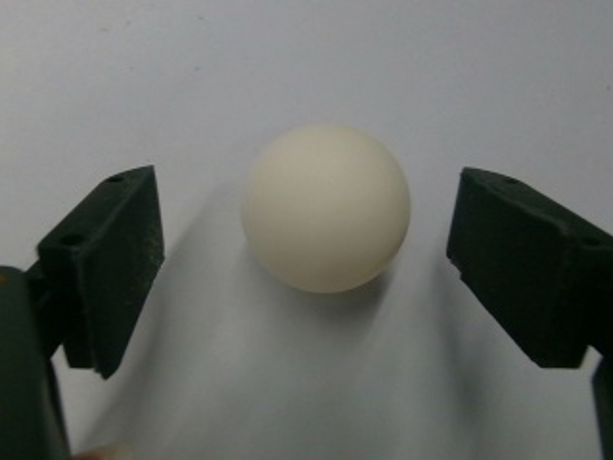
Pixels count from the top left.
How far away from the viewer does the cream-white ball near [328, 209] sit?
a) 8.3cm
b) 4.1cm
a
What's farther from the viewpoint: pixel [477, 66] or pixel [223, 259]?
a) pixel [223, 259]
b) pixel [477, 66]
b
At what distance from the camera does pixel [541, 45] appear?
a) 17.3cm
b) 28.4cm
c) 77.1cm
d) 46.8cm
a
Given pixel [439, 388] and pixel [587, 125], return the one closer to the camera.
a) pixel [439, 388]
b) pixel [587, 125]
a
Compared with pixel [225, 64], is pixel [299, 376] farther from the camera?
a) No
b) Yes
a
Say how far the cream-white ball near [328, 209] is from pixel [477, 66].
a) 22.5cm
b) 85.4cm
c) 11.6cm
d) 43.9cm
c
Can you measure pixel [439, 388] to pixel [299, 376]?
a) 0.6cm
b) 1.1cm
c) 2.0cm
d) 3.5cm
d
How far is pixel [587, 125] from pixel [225, 64]?
a) 13.2cm
b) 8.9cm
a
